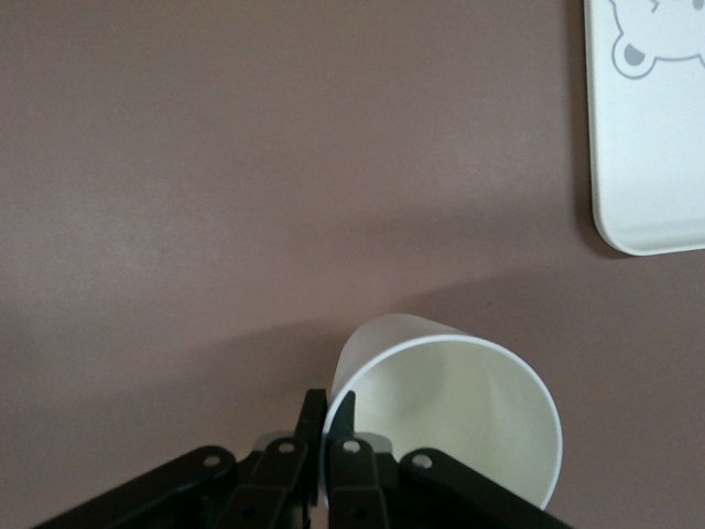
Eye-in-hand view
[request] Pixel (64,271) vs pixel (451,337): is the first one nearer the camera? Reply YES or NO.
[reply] NO
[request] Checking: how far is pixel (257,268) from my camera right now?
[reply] I'd say 265 millimeters.
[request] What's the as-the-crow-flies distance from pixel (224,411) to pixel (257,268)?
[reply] About 94 millimeters apart.
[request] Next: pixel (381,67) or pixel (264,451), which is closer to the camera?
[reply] Pixel (264,451) is closest.
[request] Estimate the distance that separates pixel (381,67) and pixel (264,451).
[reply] ~231 millimeters
